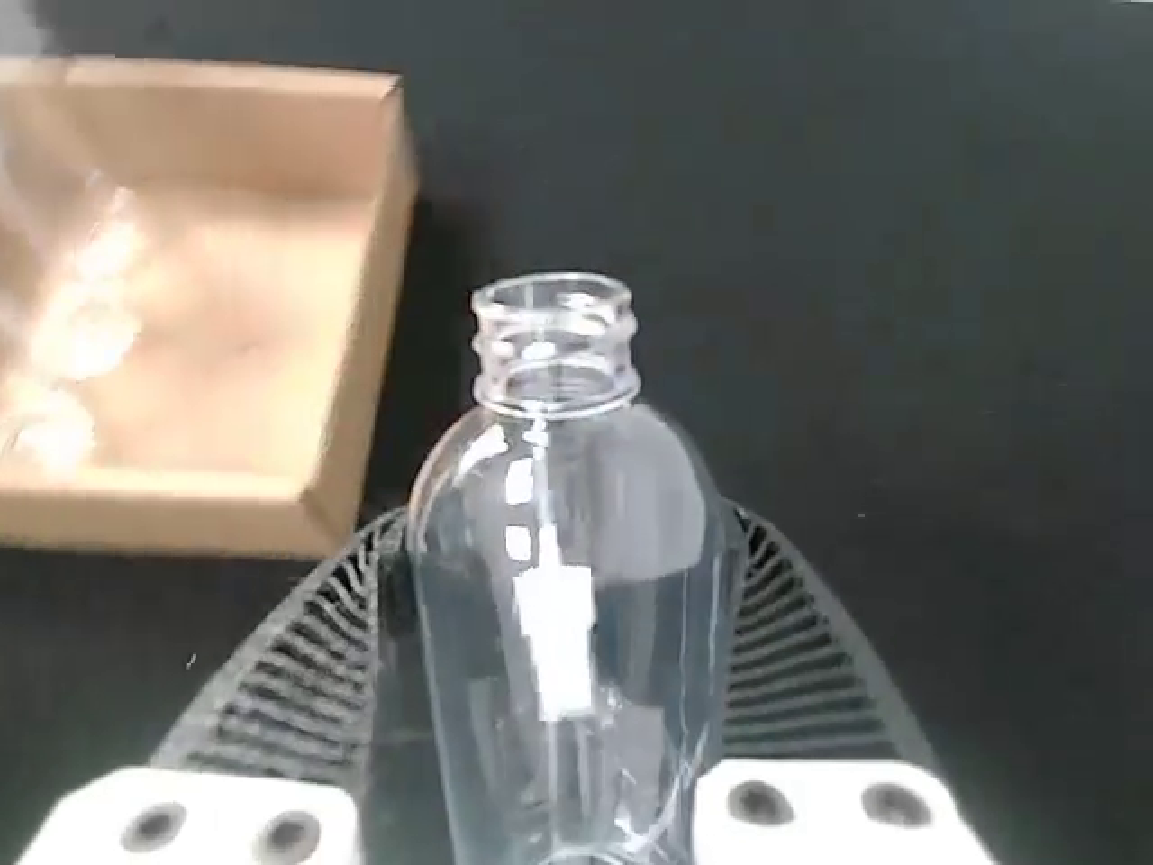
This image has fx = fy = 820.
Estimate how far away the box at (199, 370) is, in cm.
28.6
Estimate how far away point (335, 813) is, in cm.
8.5
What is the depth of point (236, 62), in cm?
37.1
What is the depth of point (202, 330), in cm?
30.8
